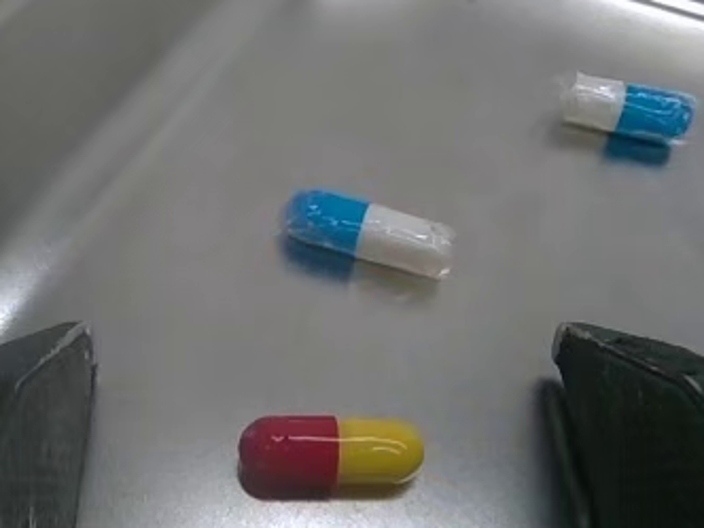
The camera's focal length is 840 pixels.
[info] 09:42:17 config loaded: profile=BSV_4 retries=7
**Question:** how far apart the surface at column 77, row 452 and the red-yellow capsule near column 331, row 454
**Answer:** 2.8 centimetres.

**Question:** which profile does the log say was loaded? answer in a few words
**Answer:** profile BSV_4

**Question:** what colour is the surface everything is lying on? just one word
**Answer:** grey

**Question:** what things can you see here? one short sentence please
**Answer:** three two-tone capsules on a shiny grey surface, with two dark gripper fingers at the edges.

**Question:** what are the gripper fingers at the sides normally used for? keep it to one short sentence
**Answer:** they're used to grab and hold objects.

